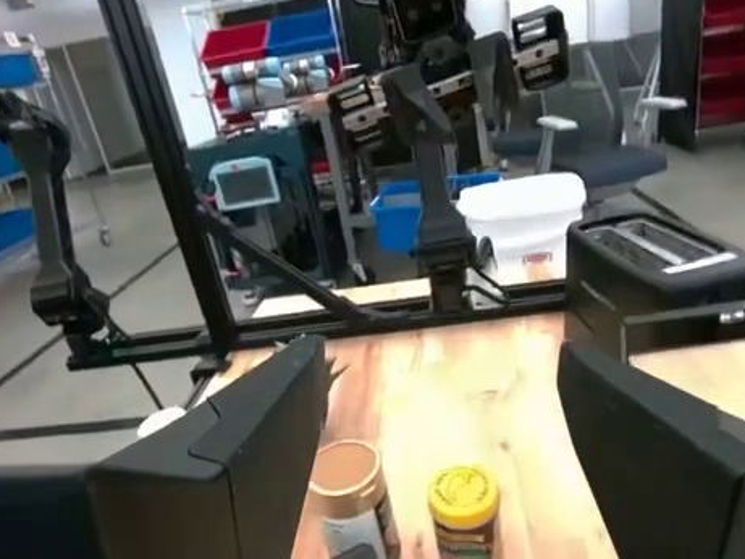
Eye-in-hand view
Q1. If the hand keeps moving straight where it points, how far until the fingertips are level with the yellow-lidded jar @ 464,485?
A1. 19.2 cm

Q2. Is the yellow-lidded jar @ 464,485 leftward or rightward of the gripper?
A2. right

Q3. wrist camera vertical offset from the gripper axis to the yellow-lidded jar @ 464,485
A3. 21.0 cm down

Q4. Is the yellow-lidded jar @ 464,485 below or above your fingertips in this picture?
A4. below

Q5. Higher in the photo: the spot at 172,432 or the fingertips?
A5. the fingertips

